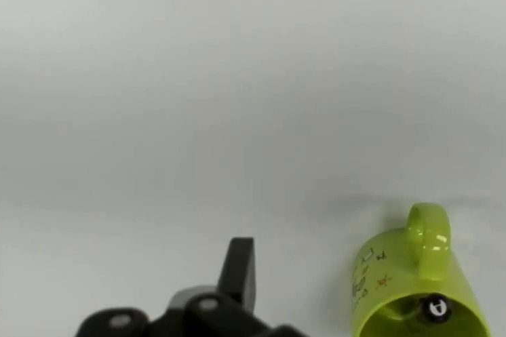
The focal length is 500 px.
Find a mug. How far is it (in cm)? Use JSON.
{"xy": [420, 304], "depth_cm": 27.5}
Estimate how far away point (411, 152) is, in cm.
36.0
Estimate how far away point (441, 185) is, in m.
0.37
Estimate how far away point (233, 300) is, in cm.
12.0
